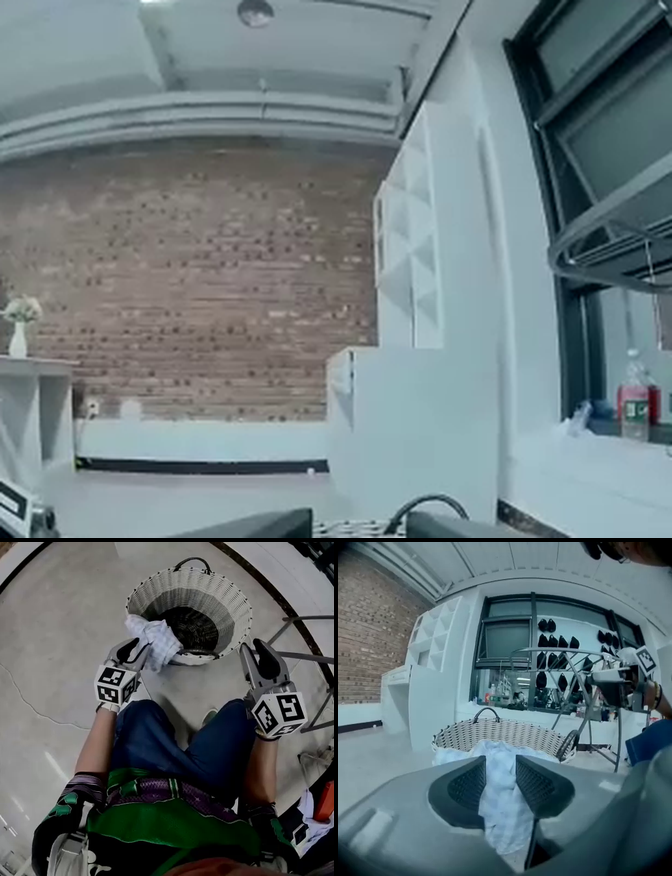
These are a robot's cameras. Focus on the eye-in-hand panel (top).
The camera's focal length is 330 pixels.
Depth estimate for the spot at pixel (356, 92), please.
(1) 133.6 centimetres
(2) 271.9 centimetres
2
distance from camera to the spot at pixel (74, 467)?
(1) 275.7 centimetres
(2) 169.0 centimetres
2
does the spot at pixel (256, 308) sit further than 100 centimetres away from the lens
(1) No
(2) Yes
2
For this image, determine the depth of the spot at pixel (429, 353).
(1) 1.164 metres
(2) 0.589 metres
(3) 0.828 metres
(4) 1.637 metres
1
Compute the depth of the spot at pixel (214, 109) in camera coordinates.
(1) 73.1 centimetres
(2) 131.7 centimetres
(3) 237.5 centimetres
3
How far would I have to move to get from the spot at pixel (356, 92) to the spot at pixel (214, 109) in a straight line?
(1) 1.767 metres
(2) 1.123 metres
2
